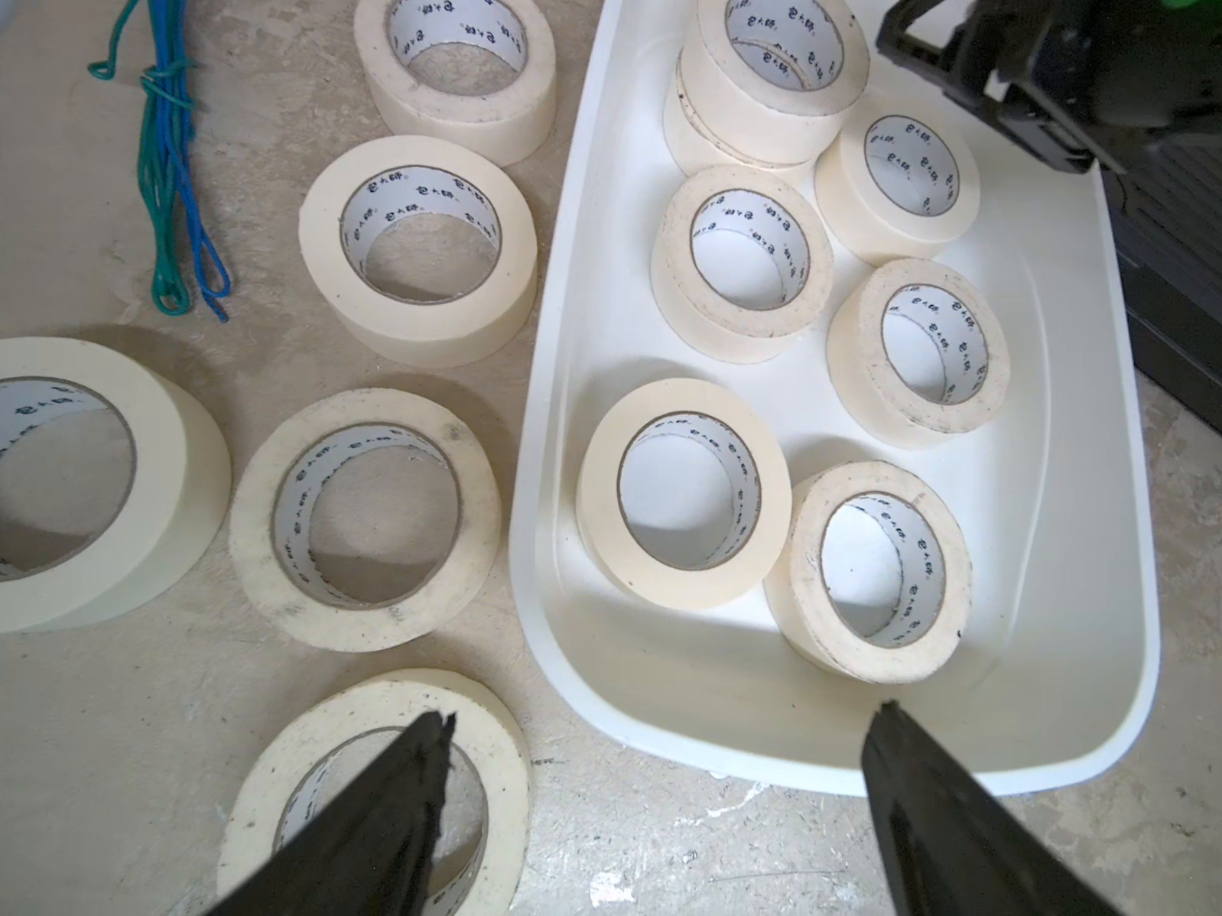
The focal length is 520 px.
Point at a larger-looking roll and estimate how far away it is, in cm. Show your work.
Location: (396, 180)
Edge pixels: (335, 311), (514, 186)
Size in the image = sqrt((514 - 335)^2 + (311 - 186)^2) = 218 px
Actual size ≈ 11.4 cm
Distance = focal length * actual size / size in the image = 520 * 11.4 / 218 = 27.2 cm
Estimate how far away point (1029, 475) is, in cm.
33.5
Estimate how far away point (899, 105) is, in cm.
38.1
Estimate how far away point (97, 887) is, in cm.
21.3
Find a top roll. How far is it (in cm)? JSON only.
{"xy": [774, 59], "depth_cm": 36.6}
